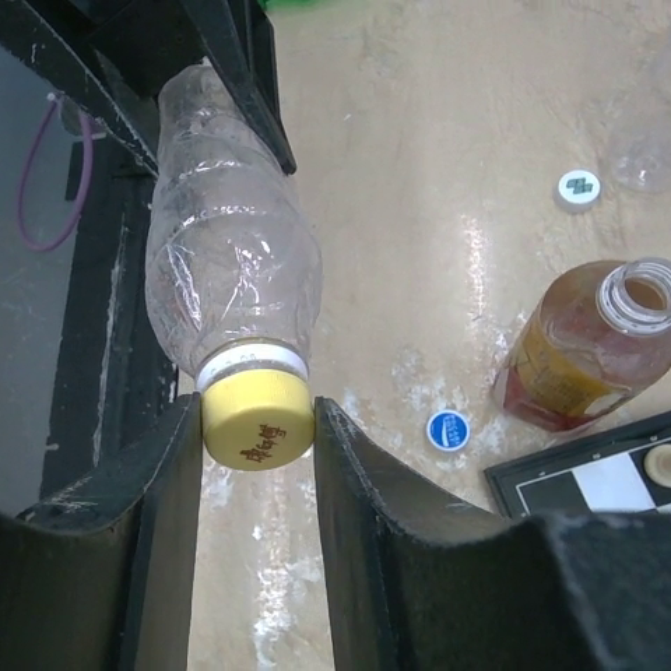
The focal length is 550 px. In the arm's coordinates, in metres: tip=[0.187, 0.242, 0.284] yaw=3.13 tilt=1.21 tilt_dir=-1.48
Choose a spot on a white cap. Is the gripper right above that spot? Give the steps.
White cap: pixel (579, 189)
Spot straight below the gripper: (260, 410)
Gap right in the picture ≈ 0.179 m
Gap up in the picture ≈ 0.208 m
Picture right, in the arm's axes = (cos(yaw), sin(yaw)) = (cos(3.13), sin(3.13)) = (-1.000, 0.012)
Picture up, in the arm's axes = (-sin(yaw), cos(yaw)) = (-0.012, -1.000)
Move = gap right × picture right + gap up × picture up = 0.179 × (-1.000, 0.012) + 0.208 × (-0.012, -1.000) = (-0.181, -0.206) m
Goal = tip + move = (0.187, 0.242) + (-0.181, -0.206) = (0.006, 0.036) m
Length of the move = √((-0.181)² + (-0.206)²) = 0.274 m
Lined up (within 0.02 m)? 0.274 ≥ 0.02, so no
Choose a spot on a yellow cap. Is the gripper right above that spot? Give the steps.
Yellow cap: pixel (256, 411)
Spot straight below the gripper: (260, 410)
Gap right in the picture ≈ 0.004 m
Gap up in the picture ≈ -0.004 m
Picture right, in the arm's axes = (cos(yaw), sin(yaw)) = (cos(3.13), sin(3.13)) = (-1.000, 0.012)
Picture up, in the arm's axes = (-sin(yaw), cos(yaw)) = (-0.012, -1.000)
Move = gap right × picture right + gap up × picture up = 0.004 × (-1.000, 0.012) + (-0.004) × (-0.012, -1.000) = (-0.004, 0.004) m
Goal = tip + move = (0.187, 0.242) + (-0.004, 0.004) = (0.183, 0.246) m
Length of the move = √((-0.004)² + 0.004²) = 0.006 m
Lined up (within 0.02 m)? 0.006 < 0.02, so yes
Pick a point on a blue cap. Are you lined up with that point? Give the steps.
Blue cap: pixel (448, 432)
Spot straight below the gripper: (260, 410)
Gap right in the picture ≈ 0.067 m
Gap up in the picture ≈ 0.031 m, after correcting for the viewing angle (in raw pixels, the point is below the landing spot)
Picture right, in the arm's axes = (cos(yaw), sin(yaw)) = (cos(3.13), sin(3.13)) = (-1.000, 0.012)
Picture up, in the arm's axes = (-sin(yaw), cos(yaw)) = (-0.012, -1.000)
Move = gap right × picture right + gap up × picture up = 0.067 × (-1.000, 0.012) + 0.031 × (-0.012, -1.000) = (-0.067, -0.030) m
Goal = tip + move = (0.187, 0.242) + (-0.067, -0.030) = (0.120, 0.212) m
Length of the move = √((-0.067)² + (-0.030)²) = 0.073 m
Lined up (within 0.02 m)? 0.073 ≥ 0.02, so no
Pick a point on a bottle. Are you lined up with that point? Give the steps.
Bottle: pixel (234, 264)
Spot straight below the gripper: (260, 410)
Gap right in the picture ≈ -0.005 m
Gap up in the picture ≈ 0.041 m
Picture right, in the arm's axes = (cos(yaw), sin(yaw)) = (cos(3.13), sin(3.13)) = (-1.000, 0.012)
Picture up, in the arm's axes = (-sin(yaw), cos(yaw)) = (-0.012, -1.000)
Move = gap right × picture right + gap up × picture up = -0.005 × (-1.000, 0.012) + 0.041 × (-0.012, -1.000) = (0.005, -0.041) m
Goal = tip + move = (0.187, 0.242) + (0.005, -0.041) = (0.192, 0.201) m
Length of the move = √(0.005² + (-0.041)²) = 0.041 m
Lined up (within 0.02 m)? 0.041 ≥ 0.02, so no
